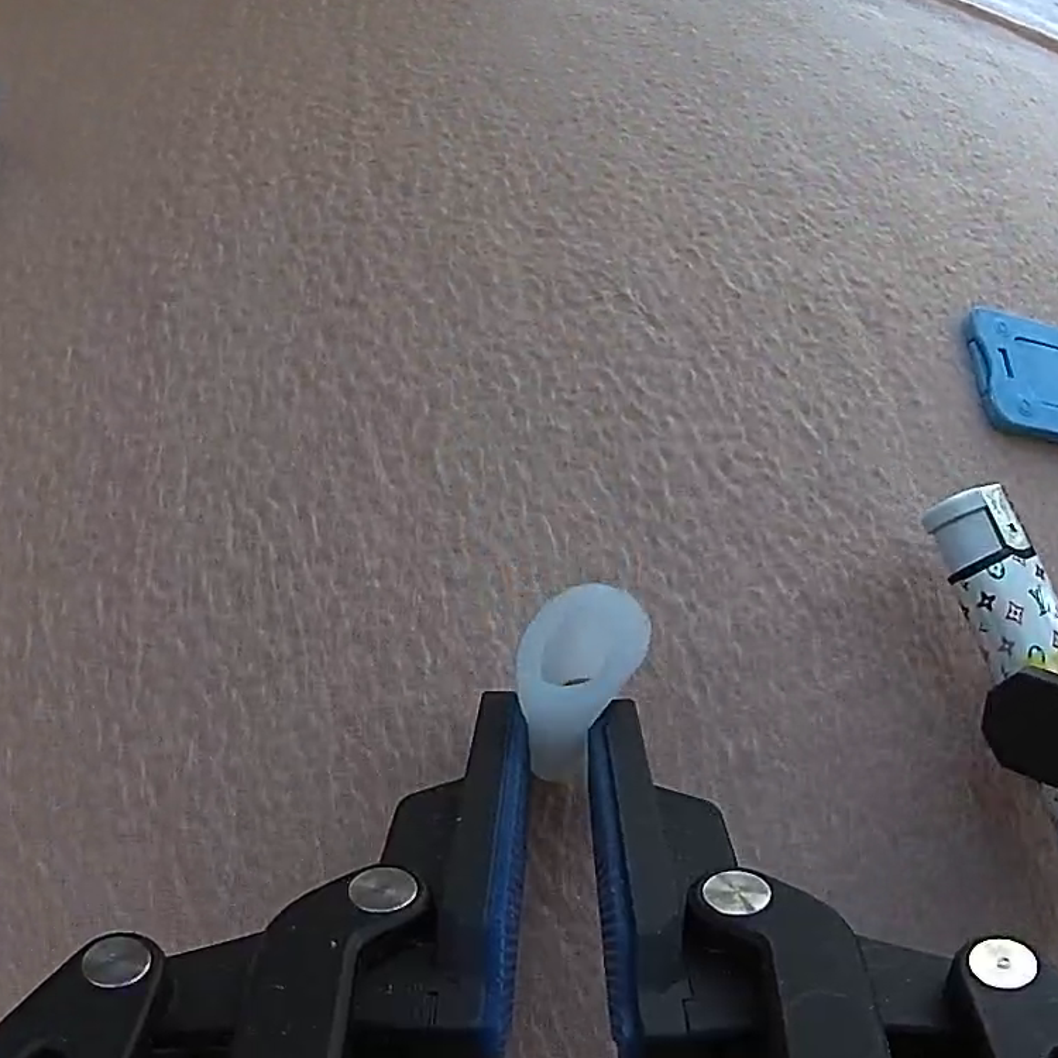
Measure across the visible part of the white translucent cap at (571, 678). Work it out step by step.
Physical span ≈ 1.5 cm
Edge pixels: (517, 650), (612, 700)
Apparent span = √((612 - 517)² + (700 - 650)²) = 107 px
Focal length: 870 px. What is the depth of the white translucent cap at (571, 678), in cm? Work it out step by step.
Distance = focal length × physical span / apparent span = 870 × 1.5 / 107 = 12.2 cm
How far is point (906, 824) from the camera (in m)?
0.14
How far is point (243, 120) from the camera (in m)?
0.18
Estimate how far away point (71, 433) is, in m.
0.14
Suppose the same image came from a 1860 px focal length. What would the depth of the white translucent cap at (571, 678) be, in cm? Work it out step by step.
Distance = focal length × physical span / apparent span = 1860 × 1.5 / 107 = 26.1 cm
